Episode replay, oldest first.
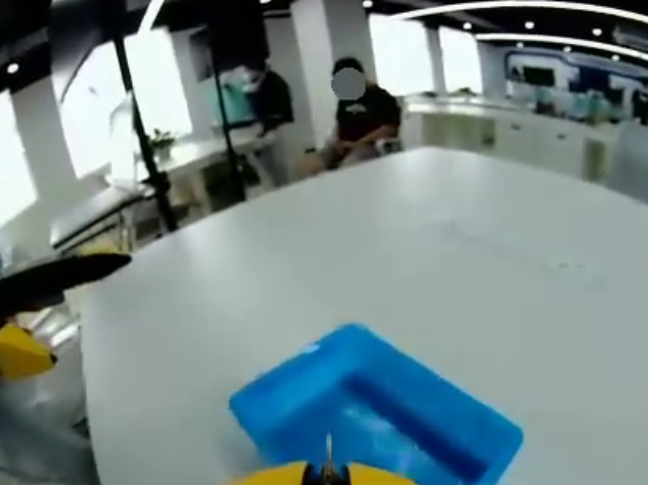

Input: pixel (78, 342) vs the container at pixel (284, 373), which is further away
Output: Pixel (78, 342).
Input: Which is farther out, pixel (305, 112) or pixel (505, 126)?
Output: Pixel (305, 112).
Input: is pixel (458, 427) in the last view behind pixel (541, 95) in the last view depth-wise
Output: No.
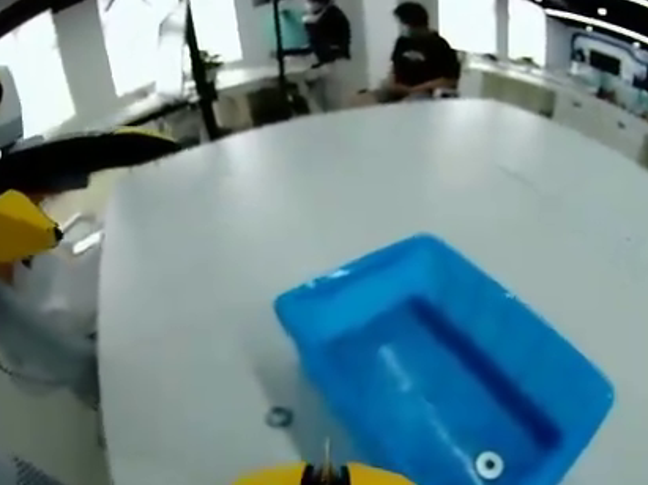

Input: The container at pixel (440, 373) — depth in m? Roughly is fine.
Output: 0.2 m.
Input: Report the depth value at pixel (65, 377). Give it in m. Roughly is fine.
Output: 0.2 m.
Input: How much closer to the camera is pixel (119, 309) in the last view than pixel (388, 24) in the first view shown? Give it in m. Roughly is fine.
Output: 4.1 m.
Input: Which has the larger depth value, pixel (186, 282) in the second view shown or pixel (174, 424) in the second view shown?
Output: Pixel (186, 282) in the second view shown.
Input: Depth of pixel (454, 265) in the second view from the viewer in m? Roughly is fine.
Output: 0.2 m.
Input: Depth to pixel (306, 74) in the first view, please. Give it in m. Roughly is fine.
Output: 3.8 m.
